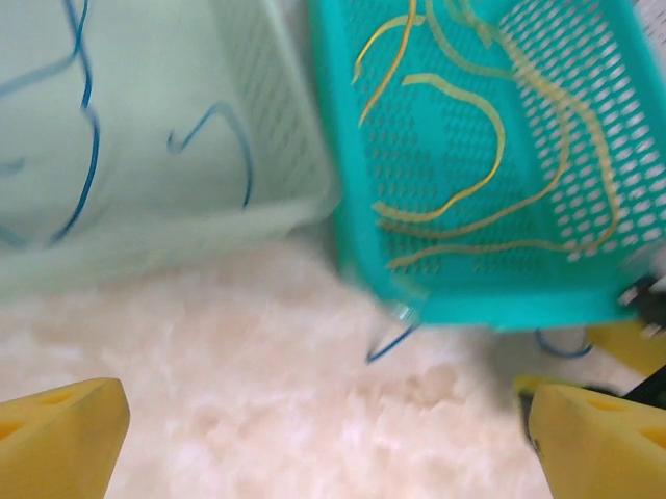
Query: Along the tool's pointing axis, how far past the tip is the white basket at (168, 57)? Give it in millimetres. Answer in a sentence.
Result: Only counting the approach direction, the white basket at (168, 57) is forward of the fingertip plane by 244mm.
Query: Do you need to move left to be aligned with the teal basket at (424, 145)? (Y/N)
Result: N
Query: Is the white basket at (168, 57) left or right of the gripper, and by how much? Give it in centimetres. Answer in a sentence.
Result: The sideways correction needed to align the end effector with the white basket at (168, 57) is 11.3cm left.
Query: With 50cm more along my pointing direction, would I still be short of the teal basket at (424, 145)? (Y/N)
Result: N
